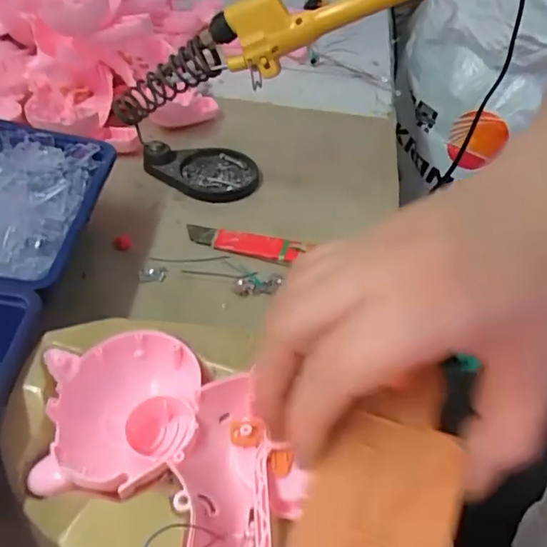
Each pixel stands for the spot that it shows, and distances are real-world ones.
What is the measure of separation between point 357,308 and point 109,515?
0.390ft

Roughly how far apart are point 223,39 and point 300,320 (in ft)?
0.89

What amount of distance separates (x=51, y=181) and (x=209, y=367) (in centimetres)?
17.2

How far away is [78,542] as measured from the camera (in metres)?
0.18

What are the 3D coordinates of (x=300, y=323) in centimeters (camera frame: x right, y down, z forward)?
(0.9, 1.6, 16.5)

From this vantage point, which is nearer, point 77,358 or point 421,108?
point 77,358

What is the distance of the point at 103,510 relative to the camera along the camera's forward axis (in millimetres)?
189

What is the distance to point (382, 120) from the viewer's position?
0.54 m

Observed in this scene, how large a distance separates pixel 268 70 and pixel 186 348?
0.22 metres

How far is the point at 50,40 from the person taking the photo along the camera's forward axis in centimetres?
44.8

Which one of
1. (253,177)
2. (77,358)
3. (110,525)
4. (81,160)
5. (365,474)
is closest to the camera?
(365,474)

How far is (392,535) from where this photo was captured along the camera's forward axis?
0.500ft

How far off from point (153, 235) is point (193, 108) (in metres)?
0.17

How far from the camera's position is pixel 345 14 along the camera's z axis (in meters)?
0.34

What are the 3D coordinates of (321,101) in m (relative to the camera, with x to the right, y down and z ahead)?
(0.056, -0.200, 0.601)

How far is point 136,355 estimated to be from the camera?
25.1 centimetres

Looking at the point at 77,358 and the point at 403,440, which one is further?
the point at 77,358

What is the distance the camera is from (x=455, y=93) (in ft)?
2.40

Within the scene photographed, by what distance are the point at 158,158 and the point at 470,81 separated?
1.618ft

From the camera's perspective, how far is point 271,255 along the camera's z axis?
368 mm

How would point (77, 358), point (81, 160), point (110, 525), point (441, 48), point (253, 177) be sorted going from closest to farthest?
point (110, 525)
point (77, 358)
point (81, 160)
point (253, 177)
point (441, 48)

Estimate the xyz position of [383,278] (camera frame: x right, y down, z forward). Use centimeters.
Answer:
(3.4, 0.1, 15.9)

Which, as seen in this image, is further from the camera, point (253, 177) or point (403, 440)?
point (253, 177)
